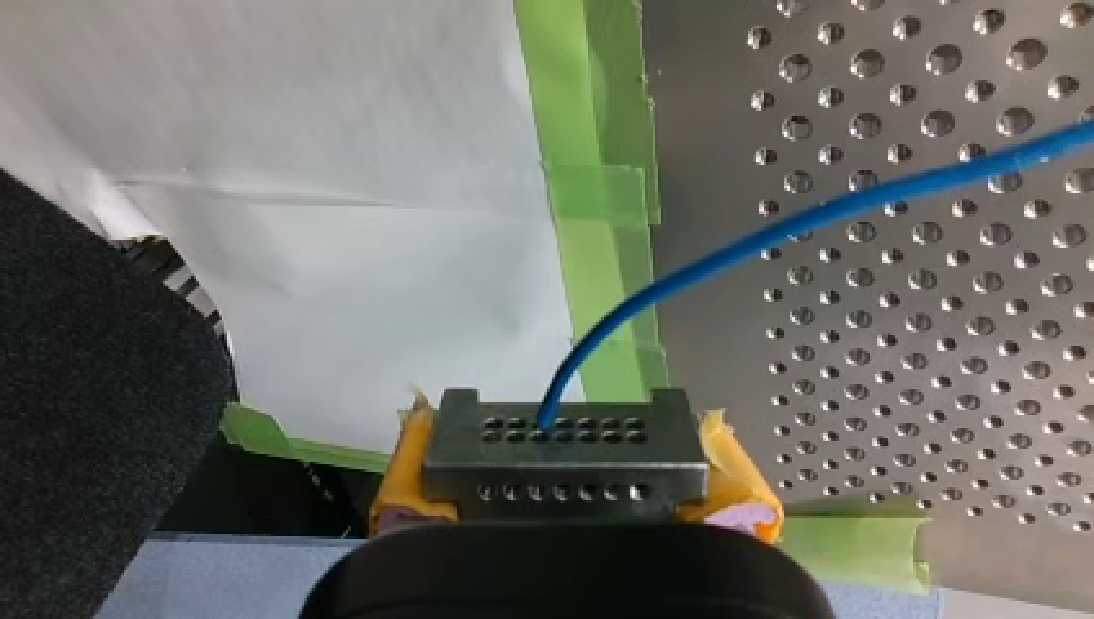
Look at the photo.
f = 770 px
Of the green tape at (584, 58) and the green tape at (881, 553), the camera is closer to the green tape at (584, 58).
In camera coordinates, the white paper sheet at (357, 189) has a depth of 13.8 inches.
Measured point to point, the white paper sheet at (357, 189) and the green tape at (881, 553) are 11.7 inches apart.
